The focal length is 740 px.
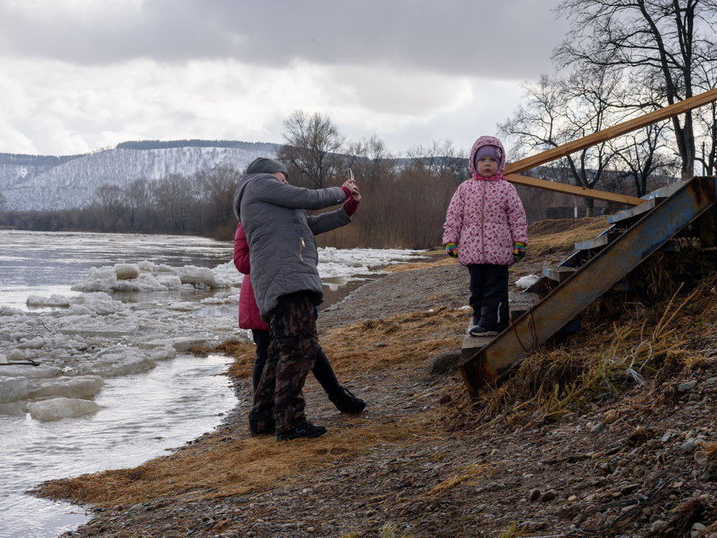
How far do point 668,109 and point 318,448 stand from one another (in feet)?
12.1

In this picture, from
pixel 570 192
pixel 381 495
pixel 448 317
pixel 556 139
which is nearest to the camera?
pixel 381 495

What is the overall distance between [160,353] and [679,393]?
8.09 meters

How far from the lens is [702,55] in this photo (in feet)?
102

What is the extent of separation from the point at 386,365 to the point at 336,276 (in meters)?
18.3

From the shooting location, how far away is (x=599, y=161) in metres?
47.1

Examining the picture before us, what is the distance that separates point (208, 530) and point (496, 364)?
214cm

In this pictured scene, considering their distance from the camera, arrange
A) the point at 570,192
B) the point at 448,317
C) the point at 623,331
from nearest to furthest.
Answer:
the point at 623,331
the point at 570,192
the point at 448,317

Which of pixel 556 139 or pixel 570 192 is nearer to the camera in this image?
pixel 570 192

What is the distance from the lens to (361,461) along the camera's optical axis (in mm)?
4216

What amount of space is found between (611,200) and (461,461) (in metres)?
3.74

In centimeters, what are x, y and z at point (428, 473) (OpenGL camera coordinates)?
(35, -101, -363)

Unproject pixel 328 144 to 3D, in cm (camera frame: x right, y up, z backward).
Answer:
(-316, 1300, -7779)

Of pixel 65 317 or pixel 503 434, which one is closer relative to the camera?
pixel 503 434

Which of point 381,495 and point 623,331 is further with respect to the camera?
point 623,331

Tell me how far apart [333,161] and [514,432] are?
250 ft

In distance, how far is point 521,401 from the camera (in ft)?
14.1

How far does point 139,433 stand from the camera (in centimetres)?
622

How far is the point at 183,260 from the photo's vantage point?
38879 mm

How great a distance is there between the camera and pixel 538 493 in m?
2.90

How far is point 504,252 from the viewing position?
225 inches

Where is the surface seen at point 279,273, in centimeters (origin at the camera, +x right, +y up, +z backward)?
(-52, -3, -490)

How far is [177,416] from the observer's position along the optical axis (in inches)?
271
